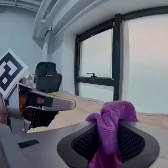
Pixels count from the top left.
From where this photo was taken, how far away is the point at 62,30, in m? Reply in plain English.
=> I'd say 1.4 m.
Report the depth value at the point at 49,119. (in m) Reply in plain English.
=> 0.2 m.
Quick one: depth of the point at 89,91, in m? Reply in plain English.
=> Looks like 1.3 m.
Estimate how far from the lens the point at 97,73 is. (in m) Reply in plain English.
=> Depth: 1.1 m.
